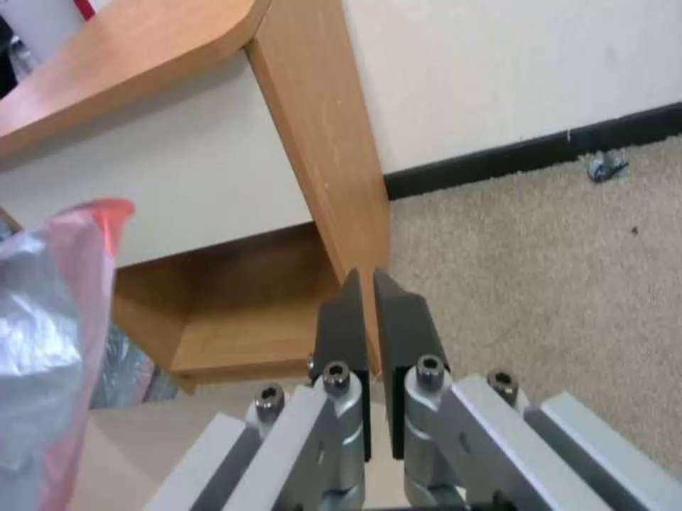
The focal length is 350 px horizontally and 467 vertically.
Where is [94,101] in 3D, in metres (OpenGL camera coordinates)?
(-0.211, 0.100, -0.291)

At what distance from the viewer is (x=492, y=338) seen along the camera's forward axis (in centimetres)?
53.6

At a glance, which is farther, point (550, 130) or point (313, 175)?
point (550, 130)

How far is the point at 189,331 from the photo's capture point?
0.68m

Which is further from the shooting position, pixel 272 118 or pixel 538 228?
pixel 538 228

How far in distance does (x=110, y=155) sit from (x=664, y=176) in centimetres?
80.3

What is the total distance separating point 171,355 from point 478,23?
69.9cm

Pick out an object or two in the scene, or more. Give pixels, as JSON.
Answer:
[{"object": "bag", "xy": [50, 319]}]

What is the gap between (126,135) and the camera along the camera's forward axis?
32.9 centimetres

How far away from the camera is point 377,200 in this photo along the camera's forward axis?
658mm

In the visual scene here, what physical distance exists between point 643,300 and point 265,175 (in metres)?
0.54

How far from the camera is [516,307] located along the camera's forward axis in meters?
0.55

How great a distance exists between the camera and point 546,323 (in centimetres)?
51.9

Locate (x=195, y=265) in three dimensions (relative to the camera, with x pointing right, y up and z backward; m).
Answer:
(-0.314, -0.013, -0.740)

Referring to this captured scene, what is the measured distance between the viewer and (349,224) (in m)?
0.48

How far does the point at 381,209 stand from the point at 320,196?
32.4 centimetres

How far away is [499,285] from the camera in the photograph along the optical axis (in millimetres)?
576

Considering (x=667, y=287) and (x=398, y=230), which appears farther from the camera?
(x=398, y=230)
